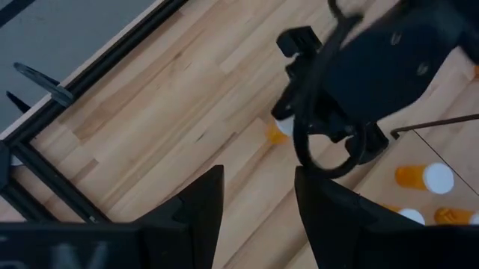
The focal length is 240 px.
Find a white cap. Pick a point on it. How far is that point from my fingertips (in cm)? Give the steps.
Where the fingertips would meet: at (263, 179), depth ≈ 11.0 cm
White cap: at (438, 172), depth ≈ 35.7 cm
Forward = object depth − fingertip depth = 35.7 − 11.0 = 24.7 cm
Right of the fingertips ≈ 28.4 cm
Down from the fingertips ≈ 3.4 cm
Straight-line distance = √(forward² + right² + down²) = √(24.7² + 28.4² + 3.4²) = 37.8 cm
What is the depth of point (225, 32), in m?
0.465
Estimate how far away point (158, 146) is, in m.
0.428
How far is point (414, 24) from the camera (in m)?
0.132
